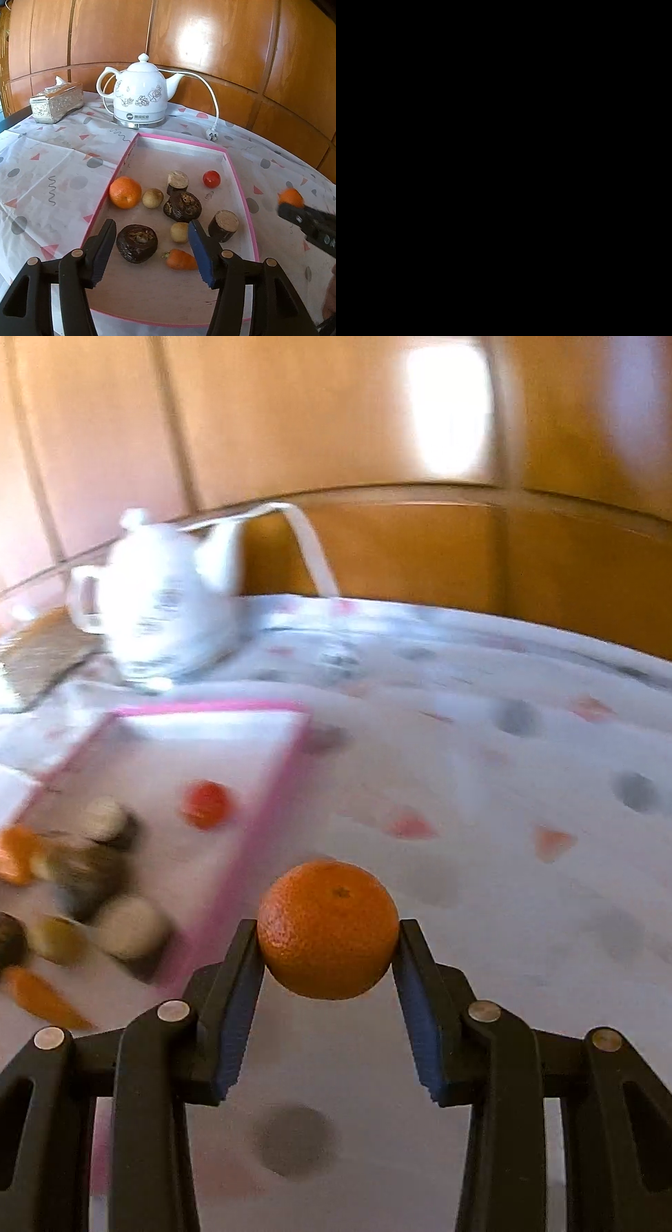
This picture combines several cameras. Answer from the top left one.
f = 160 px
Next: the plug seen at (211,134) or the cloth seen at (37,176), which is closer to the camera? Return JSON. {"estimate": "cloth"}
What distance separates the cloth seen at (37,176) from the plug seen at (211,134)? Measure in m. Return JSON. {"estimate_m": 0.407}
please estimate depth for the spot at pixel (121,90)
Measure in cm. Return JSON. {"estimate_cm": 34.8}
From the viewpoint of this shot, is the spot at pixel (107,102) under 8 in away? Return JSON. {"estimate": false}
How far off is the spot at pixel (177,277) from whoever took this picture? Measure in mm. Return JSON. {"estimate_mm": 138}
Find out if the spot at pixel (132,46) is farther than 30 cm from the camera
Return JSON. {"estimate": true}
